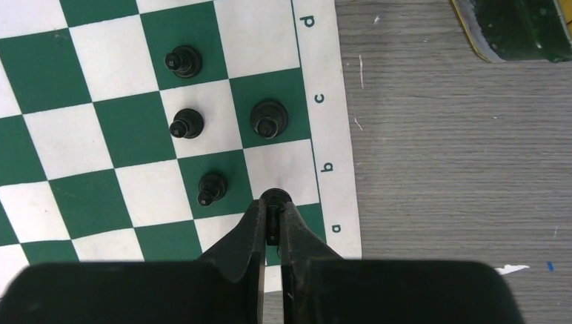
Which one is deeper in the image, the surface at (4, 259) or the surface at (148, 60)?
the surface at (4, 259)
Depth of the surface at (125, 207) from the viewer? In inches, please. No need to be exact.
7 in
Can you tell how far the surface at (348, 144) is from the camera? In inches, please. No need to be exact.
7 in
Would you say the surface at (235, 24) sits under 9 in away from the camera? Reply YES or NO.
YES
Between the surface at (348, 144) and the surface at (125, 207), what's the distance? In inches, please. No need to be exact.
5 in
